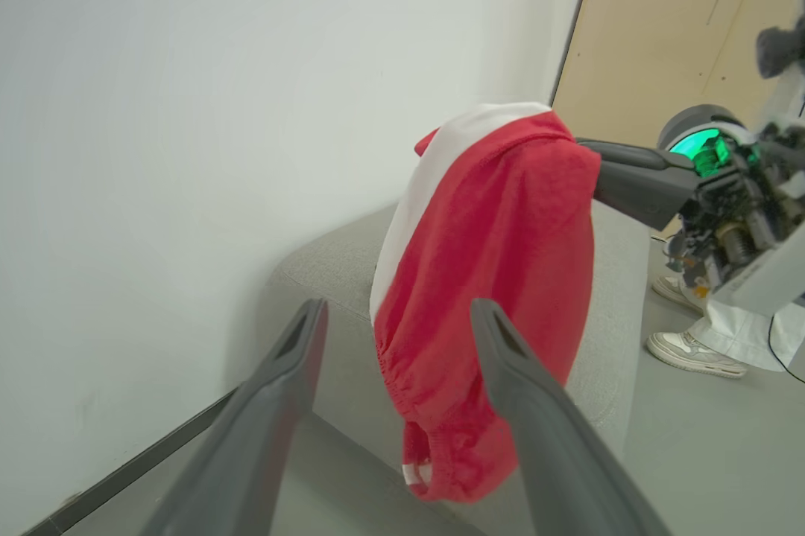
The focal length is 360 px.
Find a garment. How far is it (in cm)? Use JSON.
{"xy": [488, 239], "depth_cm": 18.7}
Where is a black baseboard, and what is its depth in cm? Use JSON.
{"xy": [91, 499], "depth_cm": 52.0}
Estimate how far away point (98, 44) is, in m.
0.345
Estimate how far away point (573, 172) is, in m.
0.170
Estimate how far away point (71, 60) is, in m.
0.333
